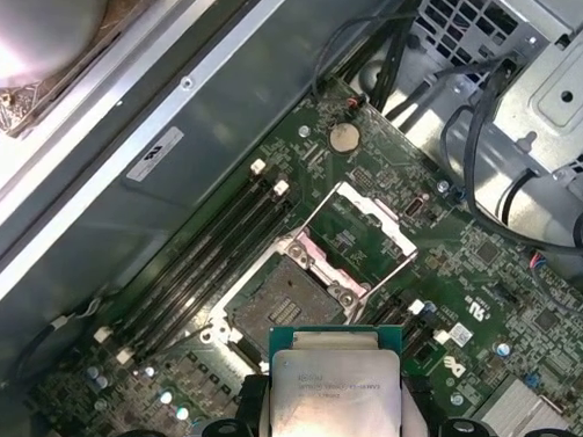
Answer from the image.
<question>camera to point 262,73 distance pls
Measure in centimeters.</question>
<answer>22.9</answer>
<question>Where along the depth axis is point 181,93, counting from the camera, in centimeters?</question>
<answer>16.8</answer>
<question>Looking at this photo, would you say point 186,14 is nearer to the camera than point 492,48?</question>
<answer>no</answer>
<question>From the camera, how far is point 86,148, in centimeters?</question>
<answer>16.7</answer>
<question>Calculate the distance from point 181,93 to point 495,240. Measure in centimeters.</question>
<answer>23.0</answer>
<question>Camera distance of point 495,240, in centimeters?</question>
<answer>30.3</answer>
<question>How far does the camera sit from point 322,168, in centimeters?</question>
<answer>31.3</answer>
<question>Point 262,73 is how far from point 322,168, in centimeters?</question>
<answer>9.9</answer>
